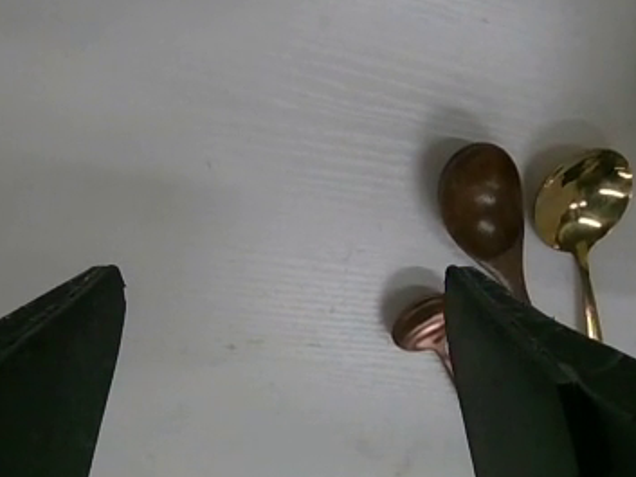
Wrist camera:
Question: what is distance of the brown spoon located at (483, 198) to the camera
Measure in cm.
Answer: Approx. 24.7 centimeters

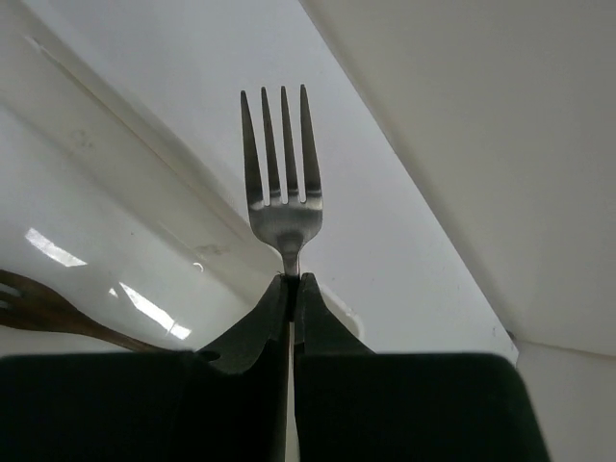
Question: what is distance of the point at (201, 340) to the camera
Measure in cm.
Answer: Approx. 25.0 centimeters

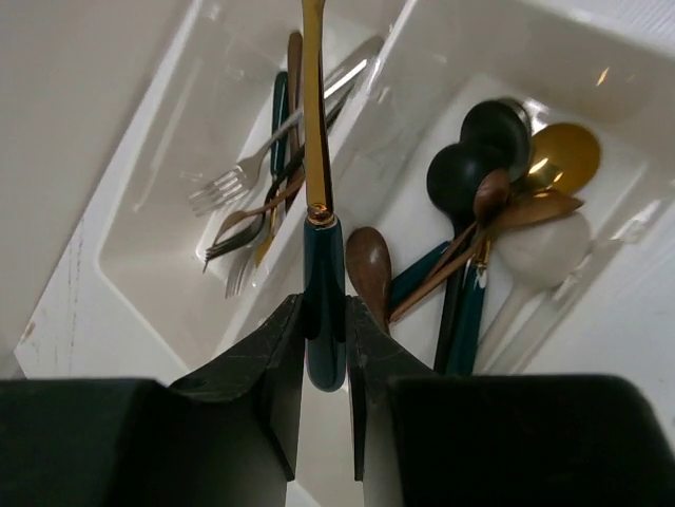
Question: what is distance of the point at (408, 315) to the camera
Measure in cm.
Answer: Approx. 28.6 centimeters

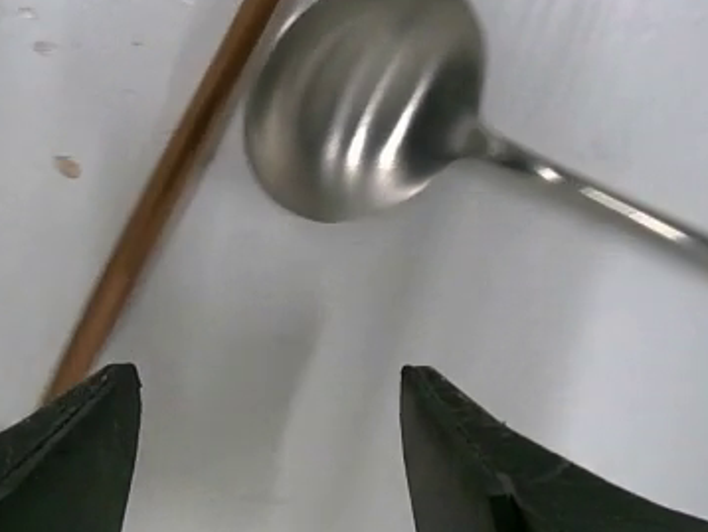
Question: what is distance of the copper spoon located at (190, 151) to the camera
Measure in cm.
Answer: Approx. 16.0 centimeters

